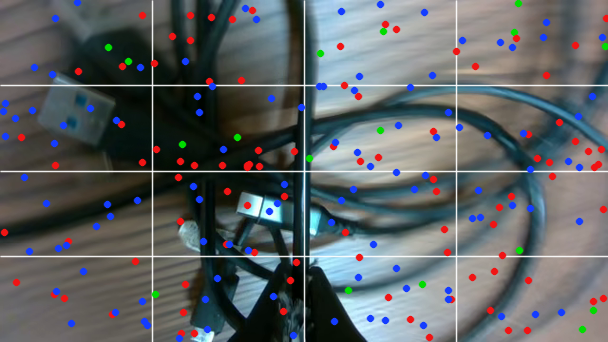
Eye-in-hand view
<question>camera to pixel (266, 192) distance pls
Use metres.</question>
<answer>0.107</answer>
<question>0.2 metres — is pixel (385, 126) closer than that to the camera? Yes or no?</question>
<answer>yes</answer>
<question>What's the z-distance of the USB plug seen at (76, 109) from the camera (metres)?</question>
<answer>0.090</answer>
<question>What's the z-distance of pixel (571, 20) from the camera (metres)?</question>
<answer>0.111</answer>
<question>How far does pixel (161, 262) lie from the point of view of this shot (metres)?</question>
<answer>0.113</answer>
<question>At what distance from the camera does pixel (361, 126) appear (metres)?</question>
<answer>0.109</answer>
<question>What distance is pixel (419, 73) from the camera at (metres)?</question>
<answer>0.107</answer>
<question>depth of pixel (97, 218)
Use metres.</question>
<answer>0.103</answer>
